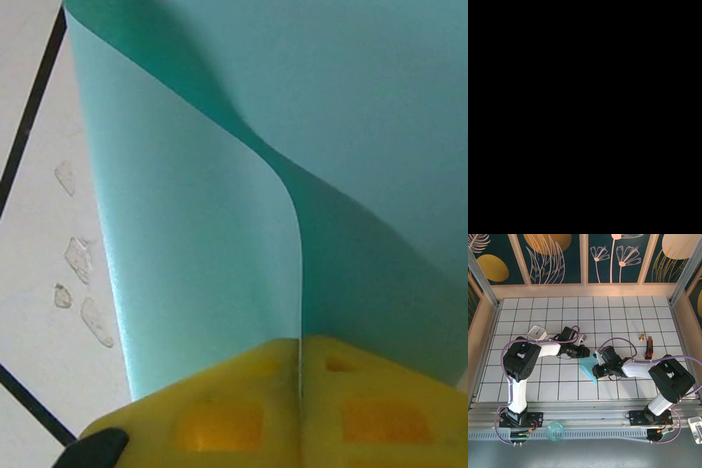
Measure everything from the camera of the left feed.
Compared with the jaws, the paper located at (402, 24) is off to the right.
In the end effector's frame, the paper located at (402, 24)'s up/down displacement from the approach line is fifty-two millimetres up.
